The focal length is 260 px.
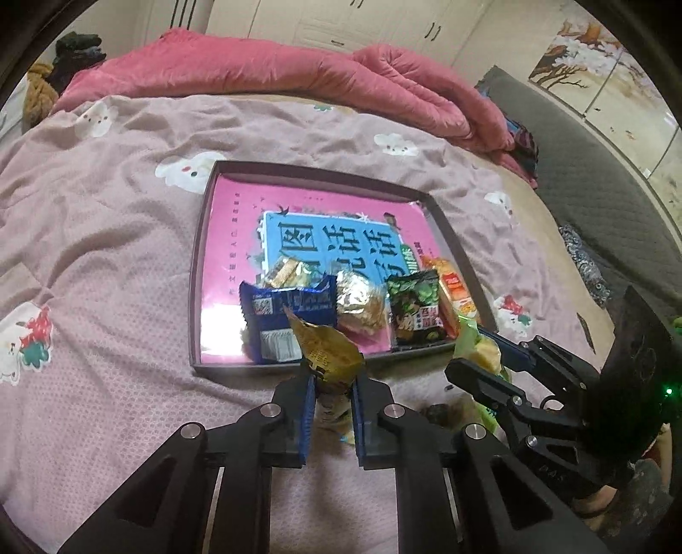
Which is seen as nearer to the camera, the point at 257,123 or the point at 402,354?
the point at 402,354

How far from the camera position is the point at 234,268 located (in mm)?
219

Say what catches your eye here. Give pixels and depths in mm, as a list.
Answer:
- yellow packet [325,349]: 96 mm
- tray [197,272]: 187 mm

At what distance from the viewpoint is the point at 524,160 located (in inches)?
42.17

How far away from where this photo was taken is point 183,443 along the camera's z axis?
58 millimetres

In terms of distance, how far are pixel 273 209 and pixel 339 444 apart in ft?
0.780

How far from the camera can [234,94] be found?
0.441 m

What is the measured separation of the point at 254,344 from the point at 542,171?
1.732 meters

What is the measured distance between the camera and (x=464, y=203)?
0.425 meters

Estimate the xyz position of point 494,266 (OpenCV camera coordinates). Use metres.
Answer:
(0.256, -0.042, 0.369)

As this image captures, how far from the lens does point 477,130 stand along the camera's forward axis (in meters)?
0.831

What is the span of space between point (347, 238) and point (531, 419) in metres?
0.244

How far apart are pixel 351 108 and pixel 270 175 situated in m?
0.499

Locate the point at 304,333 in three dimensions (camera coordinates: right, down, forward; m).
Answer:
(-0.012, 0.016, 0.102)

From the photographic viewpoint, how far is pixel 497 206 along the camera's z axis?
17.47 inches

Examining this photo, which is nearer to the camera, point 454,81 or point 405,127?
point 405,127

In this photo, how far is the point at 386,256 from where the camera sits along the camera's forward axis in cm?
29.4

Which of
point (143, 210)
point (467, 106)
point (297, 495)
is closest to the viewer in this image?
point (297, 495)
